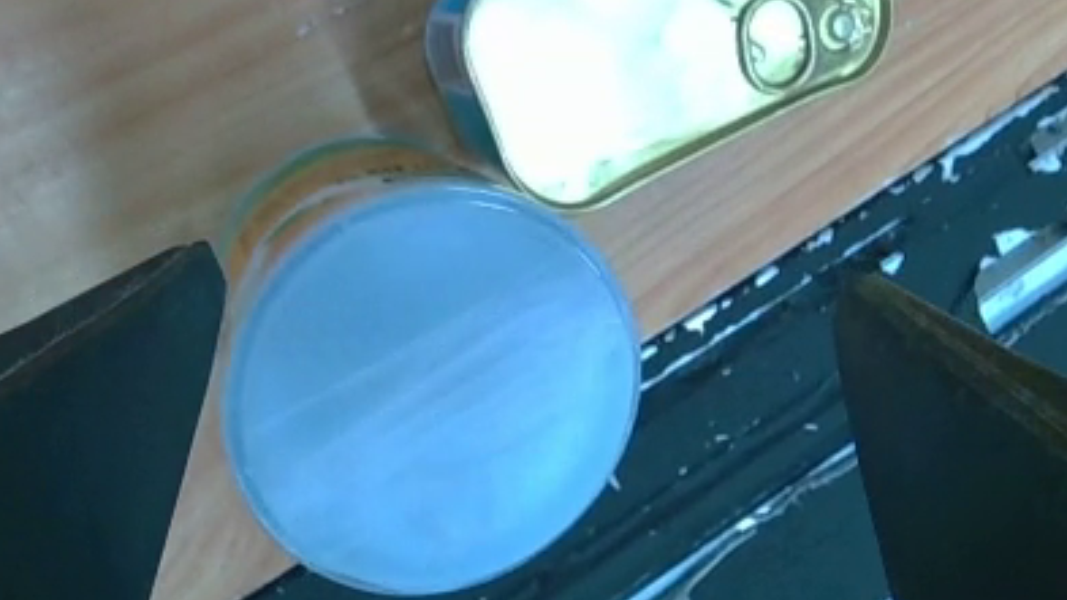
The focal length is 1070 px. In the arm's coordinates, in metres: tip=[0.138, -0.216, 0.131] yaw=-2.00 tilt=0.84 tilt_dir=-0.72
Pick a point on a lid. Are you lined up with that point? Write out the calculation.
Lid: at (433, 386)
Going straight down, the gripper lands at: (467, 253)
Offset right in the picture ≈ -0.005 m
Offset up in the picture ≈ -0.023 m
Picture right, in the arm's axes = (cos(yaw), sin(yaw)) = (cos(-2.00), sin(-2.00)) = (-0.416, -0.909)
Picture up, in the arm's axes = (-sin(yaw), cos(yaw)) = (0.909, -0.416)
Move = offset right × picture right + offset up × picture up = -0.005 × (-0.416, -0.909) + (-0.023) × (0.909, -0.416) = (-0.019, 0.014) m
New position = tip + move = (0.138, -0.216) + (-0.019, 0.014) = (0.119, -0.202) m
Distance to move = √((-0.019)² + 0.014²) = 0.024 m
Lined up (within 0.02 m)? 0.024 ≥ 0.02, so no
